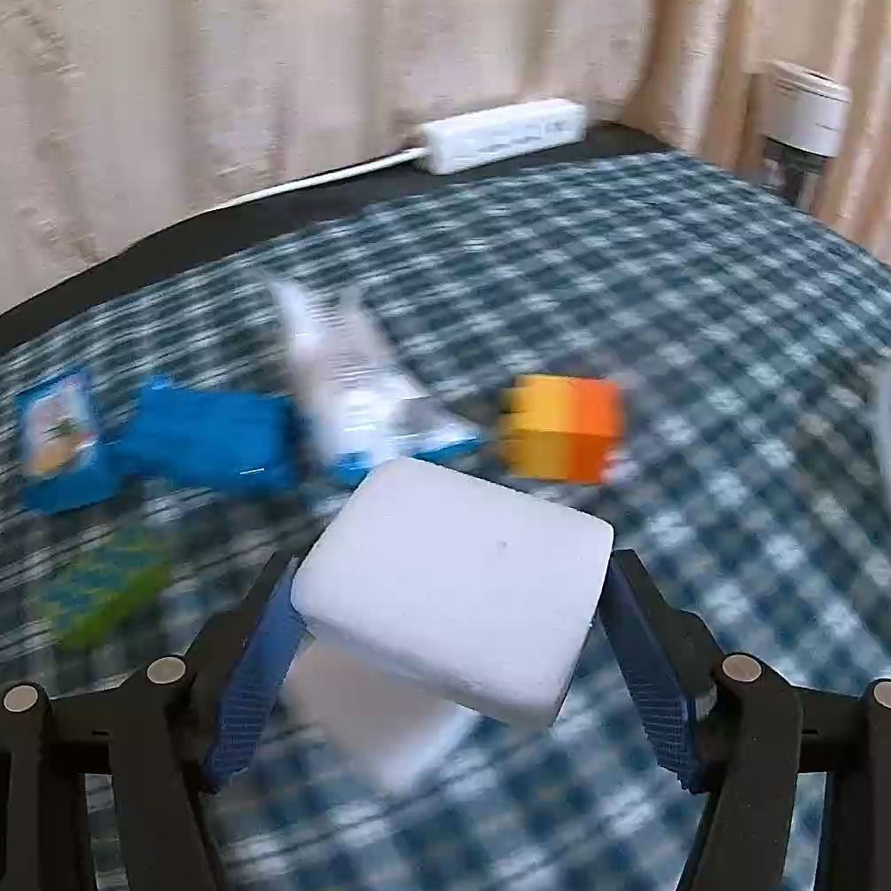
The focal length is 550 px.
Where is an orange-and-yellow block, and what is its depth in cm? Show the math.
Pixel: (559, 423)
Opposite edges: (503, 424), (621, 433)
Size in pixels = sqrt((621 - 503)**2 + (433 - 424)**2) = 118 px
Real size ~ 4.7 cm
Depth = focal length * real size / size in pixels = 550 * 4.7 / 118 = 21.9 cm
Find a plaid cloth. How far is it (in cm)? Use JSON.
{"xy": [490, 840], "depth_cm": 13.3}
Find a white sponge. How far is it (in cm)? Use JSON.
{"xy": [465, 588], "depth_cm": 10.3}
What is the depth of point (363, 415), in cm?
19.5
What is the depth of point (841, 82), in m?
0.510
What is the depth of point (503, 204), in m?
0.411
